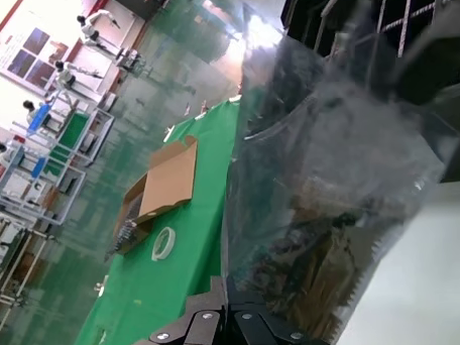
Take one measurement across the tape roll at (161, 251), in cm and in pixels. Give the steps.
Real size: about 8.9 cm
Edge pixels: (158, 259), (169, 227)
Size in pixels = sqrt((169 - 158)^2 + (259 - 227)^2) = 34 px
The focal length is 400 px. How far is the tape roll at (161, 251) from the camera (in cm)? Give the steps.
Depth = focal length * real size / size in pixels = 400 * 8.9 / 34 = 104.7 cm
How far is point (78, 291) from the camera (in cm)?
427.7
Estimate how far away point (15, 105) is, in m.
7.164
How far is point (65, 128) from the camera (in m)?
6.423
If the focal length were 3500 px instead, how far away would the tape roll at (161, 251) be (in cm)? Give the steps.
Depth = focal length * real size / size in pixels = 3500 * 8.9 / 34 = 916.2 cm
